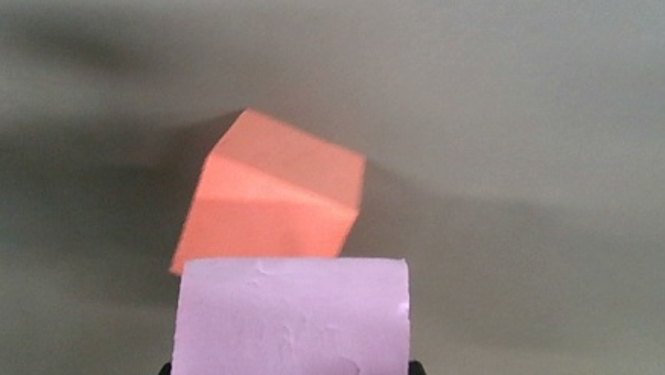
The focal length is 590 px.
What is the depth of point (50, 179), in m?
0.302
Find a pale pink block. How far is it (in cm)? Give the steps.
Pixel: (291, 358)
Opposite edges: (172, 360), (407, 359)
Apparent size = √((407 − 172)² + (360 − 359)²) = 235 px
Real size ≈ 5.5 cm
Depth = focal length × real size ÷ apparent size = 590 × 5.5 ÷ 235 = 13.8 cm
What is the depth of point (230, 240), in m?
0.234
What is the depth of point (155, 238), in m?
0.310
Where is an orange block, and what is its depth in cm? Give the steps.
Pixel: (277, 194)
Opposite edges: (198, 186), (345, 234)
Apparent size = √((345 − 198)² + (234 − 186)²) = 155 px
Real size ≈ 6.0 cm
Depth = focal length × real size ÷ apparent size = 590 × 6.0 ÷ 155 = 22.8 cm
